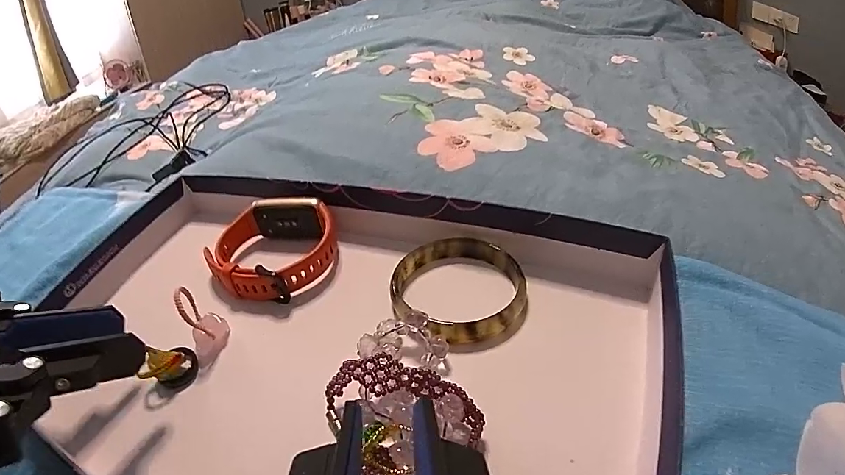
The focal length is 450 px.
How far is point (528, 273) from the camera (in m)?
0.212
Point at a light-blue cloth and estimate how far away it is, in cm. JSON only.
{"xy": [764, 356], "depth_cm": 15.1}
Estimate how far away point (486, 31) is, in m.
0.783
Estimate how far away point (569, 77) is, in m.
0.658
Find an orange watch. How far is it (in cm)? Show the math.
Location: (269, 217)
Edge pixels: (228, 291), (326, 206)
Apparent span = √((326 - 228)² + (291 - 206)²) = 130 px
Actual span ≈ 6.8 cm
Depth = focal length × actual span / apparent span = 450 × 6.8 / 130 = 23.5 cm
